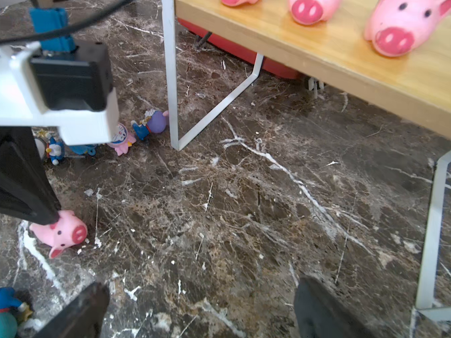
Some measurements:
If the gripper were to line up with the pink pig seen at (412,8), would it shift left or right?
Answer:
right
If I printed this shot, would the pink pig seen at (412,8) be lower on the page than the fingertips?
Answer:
no
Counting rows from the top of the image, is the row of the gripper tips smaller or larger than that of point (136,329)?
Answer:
smaller
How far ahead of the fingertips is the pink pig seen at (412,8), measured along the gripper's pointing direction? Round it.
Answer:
3 in
